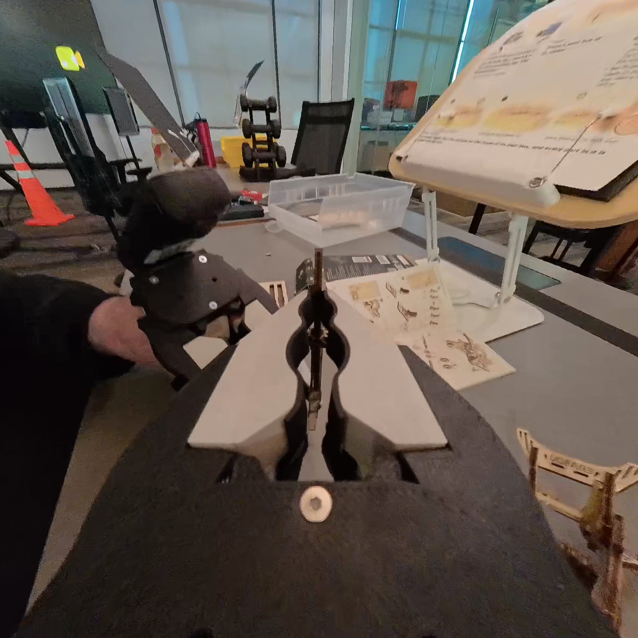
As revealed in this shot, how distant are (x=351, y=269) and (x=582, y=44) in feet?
1.132

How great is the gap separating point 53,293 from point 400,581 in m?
0.323

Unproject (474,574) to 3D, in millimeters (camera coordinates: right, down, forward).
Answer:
(24, 40, 41)

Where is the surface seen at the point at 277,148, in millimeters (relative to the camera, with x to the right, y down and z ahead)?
(-178, -728, 1143)

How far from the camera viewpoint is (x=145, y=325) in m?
0.180

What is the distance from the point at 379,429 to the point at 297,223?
1.933 feet

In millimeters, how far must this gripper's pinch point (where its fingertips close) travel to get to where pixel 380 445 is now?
100

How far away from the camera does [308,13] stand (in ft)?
12.936

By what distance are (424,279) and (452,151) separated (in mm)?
165

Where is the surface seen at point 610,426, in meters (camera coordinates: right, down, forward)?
(0.262, 0.096, 0.241)

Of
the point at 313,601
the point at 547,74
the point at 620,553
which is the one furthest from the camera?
the point at 547,74

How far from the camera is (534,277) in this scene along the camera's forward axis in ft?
1.573

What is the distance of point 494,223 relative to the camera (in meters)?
3.059

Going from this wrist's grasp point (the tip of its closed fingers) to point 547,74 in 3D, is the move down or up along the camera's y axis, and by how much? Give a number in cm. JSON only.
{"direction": "up", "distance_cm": 25.9}

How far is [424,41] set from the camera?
4.411 meters

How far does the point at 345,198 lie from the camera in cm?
53.3

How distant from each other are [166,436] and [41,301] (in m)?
0.268

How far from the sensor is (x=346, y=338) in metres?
0.098

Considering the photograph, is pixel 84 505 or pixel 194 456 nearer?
pixel 194 456

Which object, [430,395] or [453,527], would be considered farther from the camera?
[430,395]

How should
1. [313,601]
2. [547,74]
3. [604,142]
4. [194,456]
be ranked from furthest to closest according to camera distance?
[547,74] → [604,142] → [194,456] → [313,601]

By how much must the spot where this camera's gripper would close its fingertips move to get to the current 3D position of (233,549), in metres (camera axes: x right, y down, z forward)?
(-0.015, 0.053, -0.109)

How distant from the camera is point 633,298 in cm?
42.3

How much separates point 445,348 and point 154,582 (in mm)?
327

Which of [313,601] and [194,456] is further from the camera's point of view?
[194,456]

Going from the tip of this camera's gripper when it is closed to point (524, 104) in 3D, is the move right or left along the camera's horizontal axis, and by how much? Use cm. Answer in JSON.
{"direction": "right", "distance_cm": 23.3}

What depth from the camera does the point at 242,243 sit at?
59.2 centimetres
